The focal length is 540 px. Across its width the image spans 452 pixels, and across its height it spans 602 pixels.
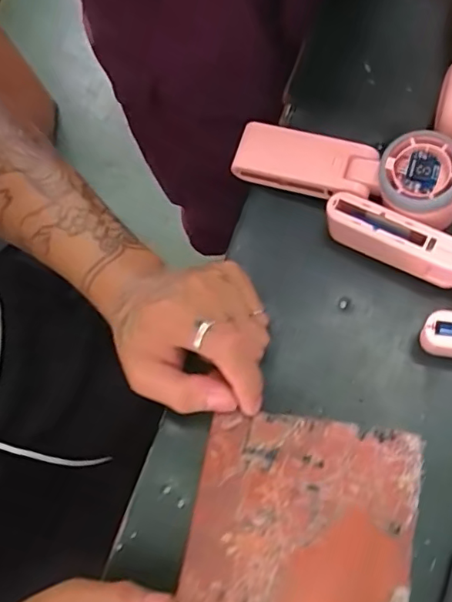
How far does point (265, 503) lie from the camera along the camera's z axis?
31.7 centimetres

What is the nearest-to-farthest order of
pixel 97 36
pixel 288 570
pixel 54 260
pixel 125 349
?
1. pixel 288 570
2. pixel 125 349
3. pixel 54 260
4. pixel 97 36

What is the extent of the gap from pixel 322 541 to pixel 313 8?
1.320ft

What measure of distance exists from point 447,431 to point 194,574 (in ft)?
0.599

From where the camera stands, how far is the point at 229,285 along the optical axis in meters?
0.355

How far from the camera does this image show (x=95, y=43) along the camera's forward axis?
52.7cm

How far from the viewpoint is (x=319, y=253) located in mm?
396

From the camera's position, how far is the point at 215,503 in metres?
0.322

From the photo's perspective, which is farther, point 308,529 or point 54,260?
point 54,260

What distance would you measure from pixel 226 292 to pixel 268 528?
14.6 centimetres

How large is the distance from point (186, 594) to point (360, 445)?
129 millimetres

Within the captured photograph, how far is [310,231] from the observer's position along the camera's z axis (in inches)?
15.80

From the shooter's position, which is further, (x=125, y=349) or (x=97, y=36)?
(x=97, y=36)

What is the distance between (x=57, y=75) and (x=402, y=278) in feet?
3.948

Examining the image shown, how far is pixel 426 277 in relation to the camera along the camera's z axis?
362 mm

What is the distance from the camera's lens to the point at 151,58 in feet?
1.594

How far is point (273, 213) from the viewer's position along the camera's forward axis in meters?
0.412

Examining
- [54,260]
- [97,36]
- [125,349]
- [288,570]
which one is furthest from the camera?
[97,36]

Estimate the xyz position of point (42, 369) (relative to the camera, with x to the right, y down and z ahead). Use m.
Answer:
(-0.187, 0.077, 0.643)

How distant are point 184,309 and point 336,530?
158 millimetres

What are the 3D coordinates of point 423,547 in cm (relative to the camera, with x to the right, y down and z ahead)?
(13.1, 16.3, 32.8)

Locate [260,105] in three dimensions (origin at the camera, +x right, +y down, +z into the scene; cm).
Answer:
(3.5, -16.1, 45.8)
